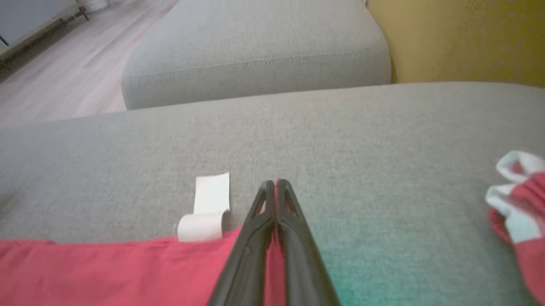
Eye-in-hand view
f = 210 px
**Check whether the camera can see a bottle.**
no

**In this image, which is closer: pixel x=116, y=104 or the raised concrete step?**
There isn't a raised concrete step in this view.

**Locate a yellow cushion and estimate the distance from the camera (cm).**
x=460, y=38, 27.2 cm

